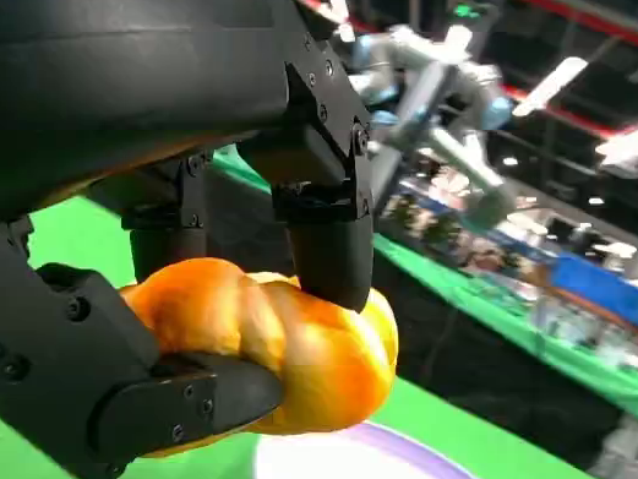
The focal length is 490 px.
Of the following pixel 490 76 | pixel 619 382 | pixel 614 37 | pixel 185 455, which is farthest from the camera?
pixel 614 37

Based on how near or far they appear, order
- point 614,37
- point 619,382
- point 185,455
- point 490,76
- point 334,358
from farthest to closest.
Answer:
point 614,37, point 490,76, point 619,382, point 185,455, point 334,358

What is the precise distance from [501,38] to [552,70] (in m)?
0.650

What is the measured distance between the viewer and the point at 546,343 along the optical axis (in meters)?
0.966

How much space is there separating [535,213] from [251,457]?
612.9 cm

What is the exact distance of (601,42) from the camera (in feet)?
14.762

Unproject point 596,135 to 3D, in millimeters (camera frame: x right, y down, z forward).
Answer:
(3145, -1184, 5594)

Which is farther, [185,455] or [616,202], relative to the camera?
[616,202]

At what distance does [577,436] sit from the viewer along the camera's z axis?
3.202 feet

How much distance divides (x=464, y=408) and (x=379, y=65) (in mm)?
1332

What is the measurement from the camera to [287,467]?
0.265 metres

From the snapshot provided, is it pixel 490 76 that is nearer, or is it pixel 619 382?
pixel 619 382

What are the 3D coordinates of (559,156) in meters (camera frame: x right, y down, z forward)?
(2.787, -0.972, 5.734)

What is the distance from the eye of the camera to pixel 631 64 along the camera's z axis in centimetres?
460.5

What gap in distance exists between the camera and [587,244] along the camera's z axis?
5724 millimetres

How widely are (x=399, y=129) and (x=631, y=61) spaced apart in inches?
163.13

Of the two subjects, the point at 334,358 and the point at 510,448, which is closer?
the point at 334,358

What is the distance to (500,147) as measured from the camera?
5.857m

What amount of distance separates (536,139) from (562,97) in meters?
0.515

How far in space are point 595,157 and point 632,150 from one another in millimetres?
363

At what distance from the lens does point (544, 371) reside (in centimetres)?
97.2

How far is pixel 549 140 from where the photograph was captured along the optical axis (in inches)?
225.74

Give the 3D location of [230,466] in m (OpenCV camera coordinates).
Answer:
(-0.049, 0.127, 0.263)
